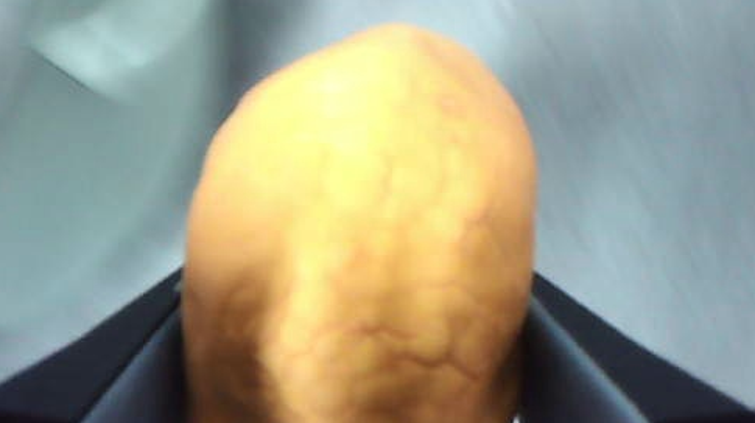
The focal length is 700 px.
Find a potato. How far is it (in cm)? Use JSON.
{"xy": [358, 268], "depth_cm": 8.2}
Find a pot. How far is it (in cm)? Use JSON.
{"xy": [49, 81], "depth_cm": 19.0}
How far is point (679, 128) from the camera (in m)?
0.27
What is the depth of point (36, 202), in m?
0.21
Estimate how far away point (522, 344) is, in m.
0.11
